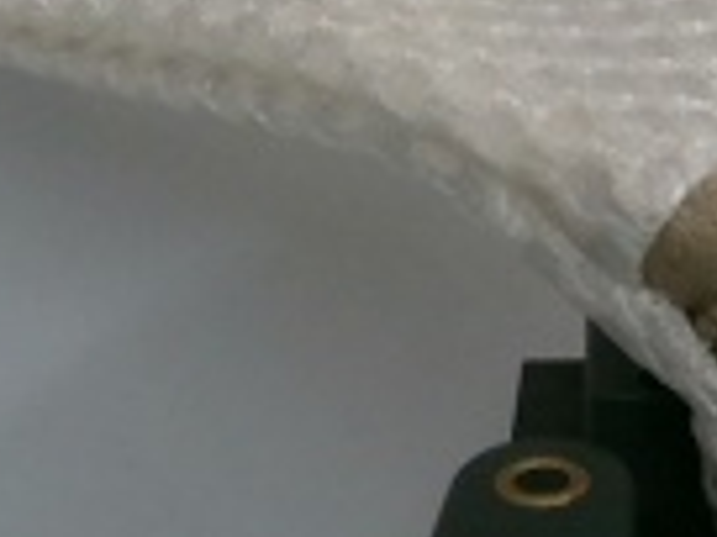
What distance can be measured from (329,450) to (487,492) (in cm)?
5.9

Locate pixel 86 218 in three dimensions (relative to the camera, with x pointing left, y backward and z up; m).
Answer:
(0.029, -0.135, 0.006)

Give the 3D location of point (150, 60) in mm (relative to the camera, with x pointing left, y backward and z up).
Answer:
(14, -88, 15)

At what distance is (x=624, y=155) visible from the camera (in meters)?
0.07

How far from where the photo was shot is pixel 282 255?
13.7cm

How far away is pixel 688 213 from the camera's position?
0.227 feet

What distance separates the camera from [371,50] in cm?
7.8

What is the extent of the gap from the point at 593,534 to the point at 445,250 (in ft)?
0.25

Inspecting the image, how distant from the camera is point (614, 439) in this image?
0.08m

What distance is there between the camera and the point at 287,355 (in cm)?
13.1

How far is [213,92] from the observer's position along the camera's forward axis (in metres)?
0.09

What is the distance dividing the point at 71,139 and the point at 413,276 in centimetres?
4.2

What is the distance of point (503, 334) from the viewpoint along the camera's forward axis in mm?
132

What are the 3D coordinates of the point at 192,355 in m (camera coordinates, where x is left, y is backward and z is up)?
(0.017, -0.130, -0.009)

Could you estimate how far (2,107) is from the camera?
0.461 feet

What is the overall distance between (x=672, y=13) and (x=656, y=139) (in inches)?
0.51
